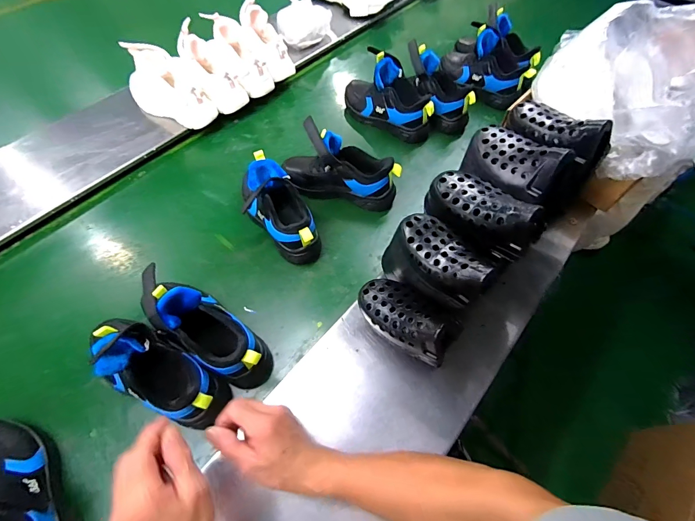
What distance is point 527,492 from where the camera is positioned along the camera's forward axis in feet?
1.068

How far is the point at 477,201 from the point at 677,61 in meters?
0.630

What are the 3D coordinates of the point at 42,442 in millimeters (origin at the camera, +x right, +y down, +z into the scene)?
(-416, 249, 462)

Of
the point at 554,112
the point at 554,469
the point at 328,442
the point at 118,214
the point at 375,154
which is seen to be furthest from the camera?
the point at 554,469

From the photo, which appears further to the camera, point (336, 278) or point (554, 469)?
point (554, 469)

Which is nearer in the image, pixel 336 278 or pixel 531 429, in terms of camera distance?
pixel 336 278

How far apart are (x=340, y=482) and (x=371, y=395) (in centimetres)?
14.3

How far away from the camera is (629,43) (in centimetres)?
66.0

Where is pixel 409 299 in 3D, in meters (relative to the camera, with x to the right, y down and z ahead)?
(0.082, 0.053, 0.448)

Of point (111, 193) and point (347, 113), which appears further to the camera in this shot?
point (347, 113)

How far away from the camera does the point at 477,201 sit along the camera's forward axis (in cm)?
42.1

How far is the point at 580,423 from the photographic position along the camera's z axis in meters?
1.106

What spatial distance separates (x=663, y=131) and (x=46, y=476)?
107.0 centimetres

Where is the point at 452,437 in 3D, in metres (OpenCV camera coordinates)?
(0.143, 0.240, 0.455)

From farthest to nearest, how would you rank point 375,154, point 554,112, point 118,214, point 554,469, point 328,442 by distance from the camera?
point 554,469 → point 375,154 → point 118,214 → point 554,112 → point 328,442

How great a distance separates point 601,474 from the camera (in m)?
1.033

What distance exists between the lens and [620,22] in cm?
65.7

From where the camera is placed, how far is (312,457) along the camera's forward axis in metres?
0.375

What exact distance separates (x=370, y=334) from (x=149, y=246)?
43.4cm

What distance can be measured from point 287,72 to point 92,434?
855 mm

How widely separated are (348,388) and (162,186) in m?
0.566

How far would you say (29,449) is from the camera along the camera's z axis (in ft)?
1.466

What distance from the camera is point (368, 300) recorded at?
0.462 meters
